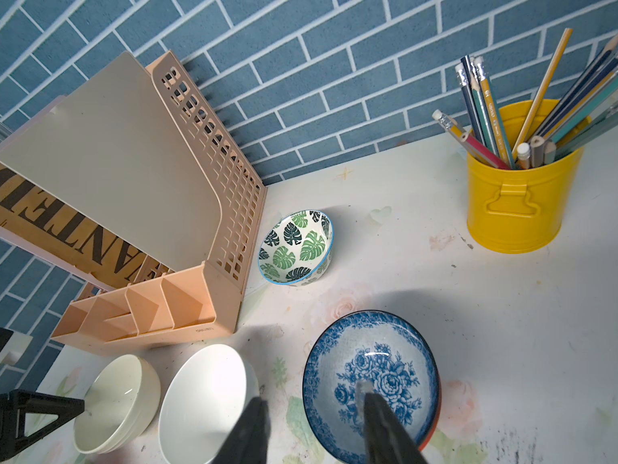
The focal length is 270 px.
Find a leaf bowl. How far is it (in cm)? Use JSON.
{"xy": [295, 250], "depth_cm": 45.0}
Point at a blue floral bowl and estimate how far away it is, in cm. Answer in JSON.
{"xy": [373, 348], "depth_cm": 28.2}
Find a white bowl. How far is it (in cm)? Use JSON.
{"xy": [214, 385], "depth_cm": 34.8}
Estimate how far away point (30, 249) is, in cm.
38.7
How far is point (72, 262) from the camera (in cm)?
43.0
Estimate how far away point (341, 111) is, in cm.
49.0
